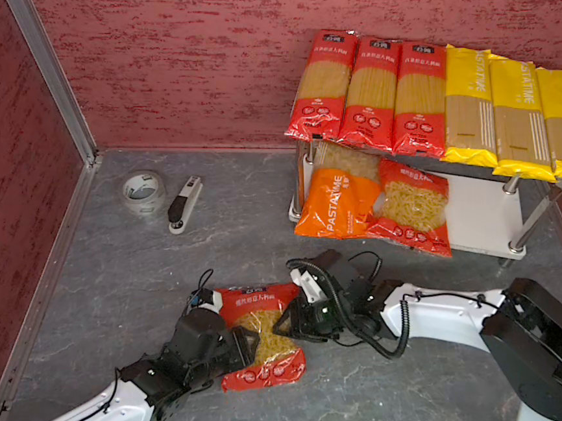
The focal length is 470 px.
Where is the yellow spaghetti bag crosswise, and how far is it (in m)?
(471, 115), 0.780 m
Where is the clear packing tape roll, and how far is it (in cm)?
(143, 191), 114.2 cm
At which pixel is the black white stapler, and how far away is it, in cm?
(181, 206), 105.6 cm
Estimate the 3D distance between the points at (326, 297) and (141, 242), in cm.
51.0
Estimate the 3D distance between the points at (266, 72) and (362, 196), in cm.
35.7
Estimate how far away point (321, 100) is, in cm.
78.7
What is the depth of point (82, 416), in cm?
53.1
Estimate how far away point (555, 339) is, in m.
0.515
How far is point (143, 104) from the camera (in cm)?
115.2
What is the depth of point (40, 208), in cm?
104.7
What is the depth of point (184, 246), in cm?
104.7
